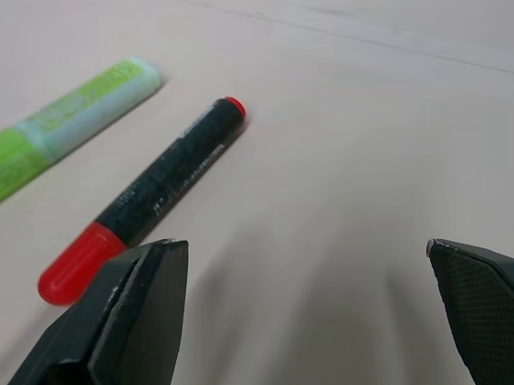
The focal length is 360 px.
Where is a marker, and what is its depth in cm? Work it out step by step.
Location: (147, 200)
Edge pixels: (46, 301), (242, 105)
Size in the image = sqrt((242 - 46)^2 + (301 - 105)^2) = 277 px
Physical size: about 11.7 cm
Depth = focal length * physical size / size in the image = 360 * 11.7 / 277 = 15.2 cm
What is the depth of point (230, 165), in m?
0.169
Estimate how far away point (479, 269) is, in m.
0.078
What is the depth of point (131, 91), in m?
0.188
